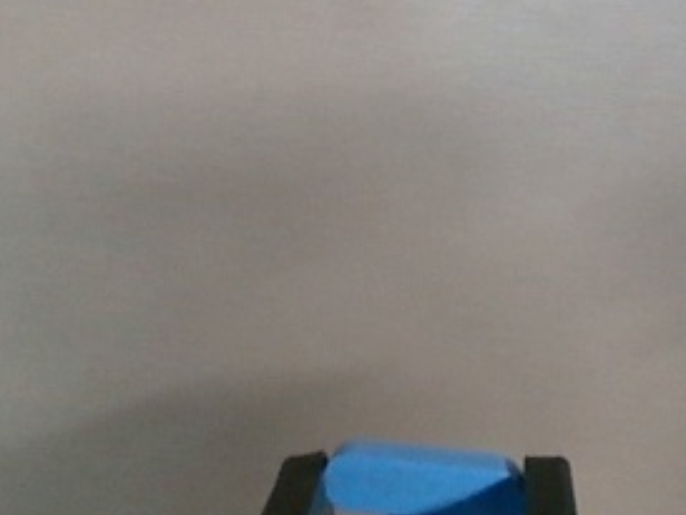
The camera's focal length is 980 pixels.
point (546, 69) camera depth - 26.1 cm
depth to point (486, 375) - 27.8 cm
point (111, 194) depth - 27.5 cm
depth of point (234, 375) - 28.3 cm
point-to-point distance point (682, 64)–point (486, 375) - 10.4 cm
